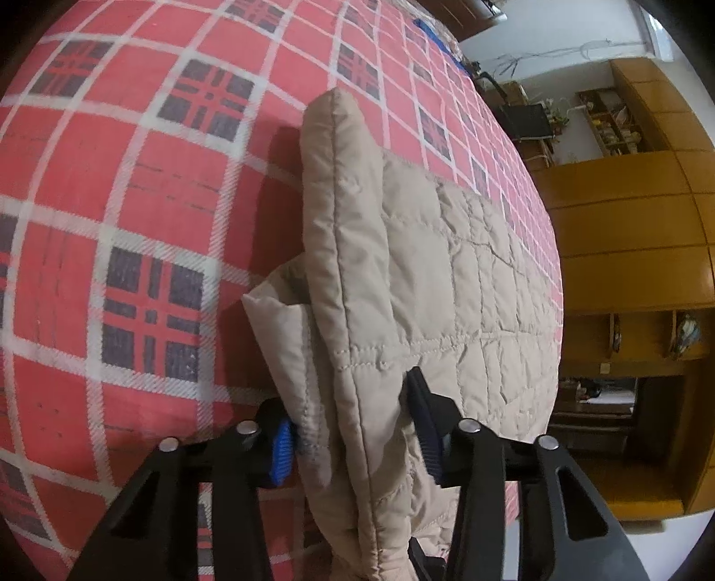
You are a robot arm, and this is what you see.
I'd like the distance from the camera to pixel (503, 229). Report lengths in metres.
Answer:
0.229 m
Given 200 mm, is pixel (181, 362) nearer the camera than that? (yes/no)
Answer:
yes
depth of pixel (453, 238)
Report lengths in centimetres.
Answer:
16.7 cm
